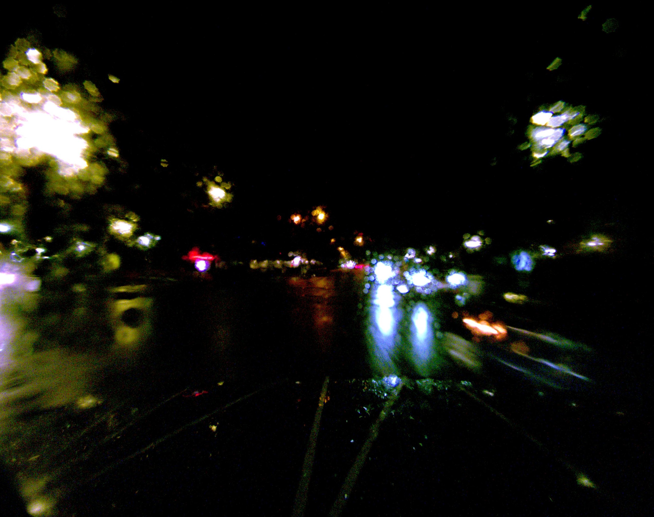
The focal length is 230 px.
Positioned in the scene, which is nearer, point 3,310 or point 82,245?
point 3,310

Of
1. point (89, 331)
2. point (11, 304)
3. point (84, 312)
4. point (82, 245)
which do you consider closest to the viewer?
point (89, 331)

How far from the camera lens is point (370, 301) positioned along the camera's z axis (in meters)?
8.68

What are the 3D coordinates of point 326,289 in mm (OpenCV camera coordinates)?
(-116, 1681, 13627)

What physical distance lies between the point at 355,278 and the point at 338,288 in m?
9.95

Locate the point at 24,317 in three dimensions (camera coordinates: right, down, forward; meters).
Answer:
(-10.45, 1.93, 7.90)

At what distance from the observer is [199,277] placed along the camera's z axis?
25153 mm

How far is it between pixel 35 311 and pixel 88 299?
221 cm

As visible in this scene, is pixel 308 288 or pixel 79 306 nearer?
pixel 79 306

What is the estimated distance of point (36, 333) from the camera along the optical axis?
5.96m

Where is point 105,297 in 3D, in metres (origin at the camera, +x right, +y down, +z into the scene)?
(-10.93, 1.80, 11.25)

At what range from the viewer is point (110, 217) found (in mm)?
52100

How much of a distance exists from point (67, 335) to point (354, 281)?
51.8 feet

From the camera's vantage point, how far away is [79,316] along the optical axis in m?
7.82

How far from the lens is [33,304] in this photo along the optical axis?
1029 cm

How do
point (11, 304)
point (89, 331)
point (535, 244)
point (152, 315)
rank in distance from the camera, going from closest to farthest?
point (89, 331), point (152, 315), point (11, 304), point (535, 244)

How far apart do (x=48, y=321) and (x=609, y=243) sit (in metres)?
93.6

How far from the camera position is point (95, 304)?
10.3 meters

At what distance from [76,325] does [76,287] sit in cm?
1476

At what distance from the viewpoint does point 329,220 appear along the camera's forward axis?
74197 mm

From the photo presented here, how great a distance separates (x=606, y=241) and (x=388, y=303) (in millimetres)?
83816

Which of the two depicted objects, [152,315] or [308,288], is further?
[308,288]

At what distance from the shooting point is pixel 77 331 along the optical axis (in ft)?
19.8
